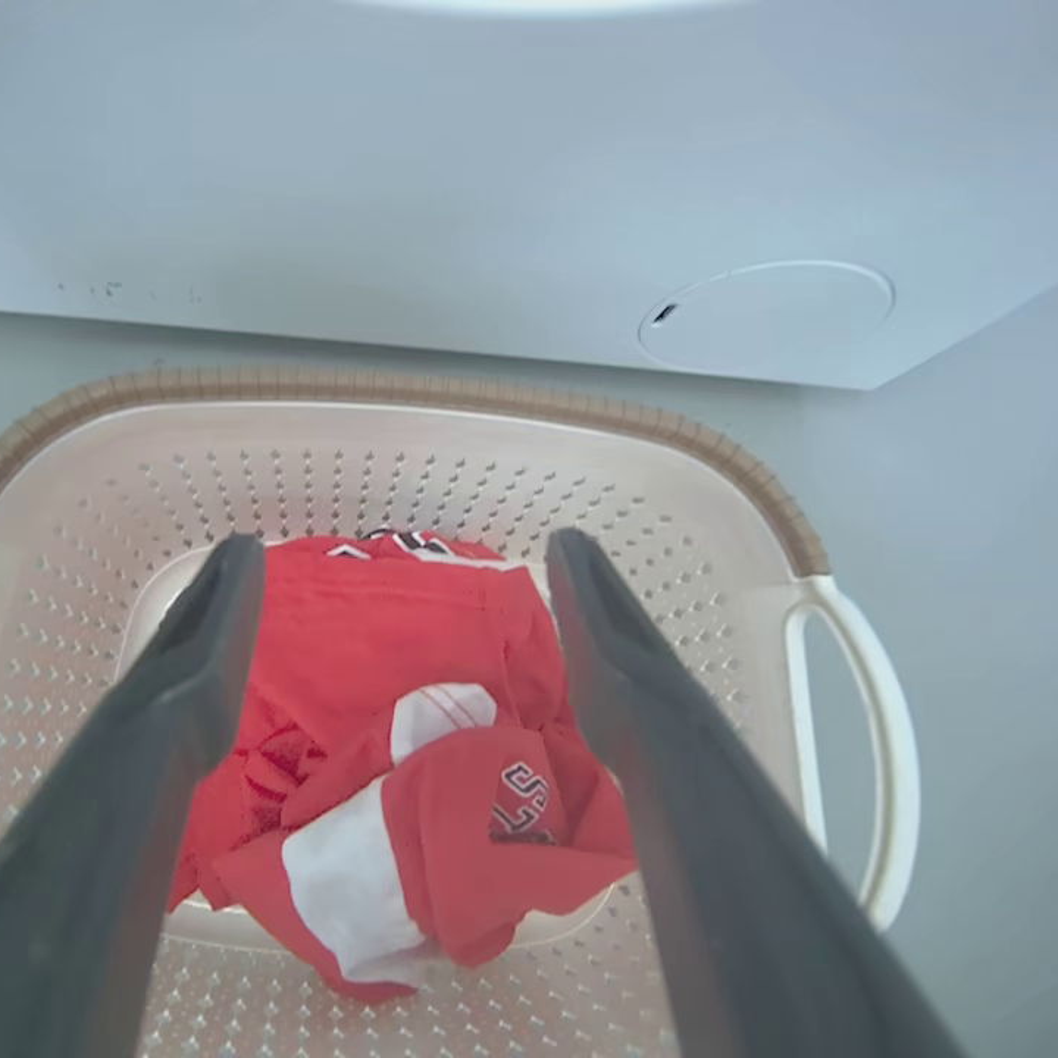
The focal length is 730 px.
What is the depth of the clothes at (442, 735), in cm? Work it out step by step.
Actual span ~ 19.1 cm
Edge pixels: (365, 1002), (495, 553)
Span in pixels = sqrt((495 - 365)**2 + (1002 - 553)**2) = 467 px
Depth = focal length * actual span / span in pixels = 730 * 19.1 / 467 = 29.9 cm
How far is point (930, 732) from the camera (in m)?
0.400
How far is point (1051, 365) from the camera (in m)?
0.476
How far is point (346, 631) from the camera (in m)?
0.302
